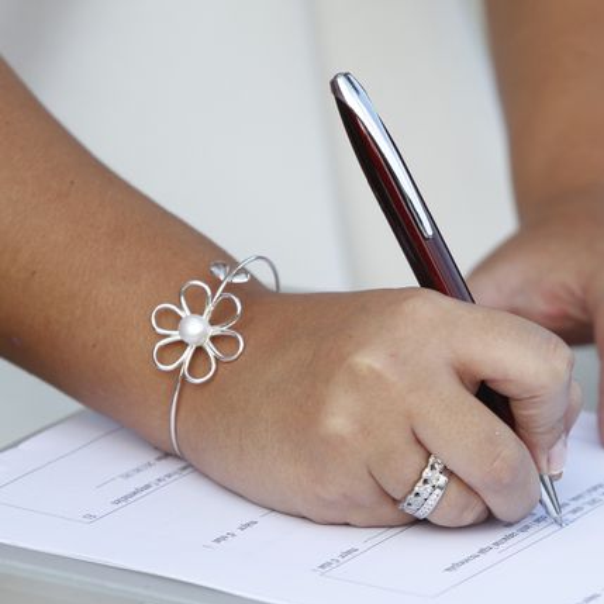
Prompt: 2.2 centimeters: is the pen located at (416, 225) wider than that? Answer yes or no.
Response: No

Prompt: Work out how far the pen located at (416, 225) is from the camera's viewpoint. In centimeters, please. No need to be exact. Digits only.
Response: 63

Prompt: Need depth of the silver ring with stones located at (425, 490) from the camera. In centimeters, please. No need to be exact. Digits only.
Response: 61

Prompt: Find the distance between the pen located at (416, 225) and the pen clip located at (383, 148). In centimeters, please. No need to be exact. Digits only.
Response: 2

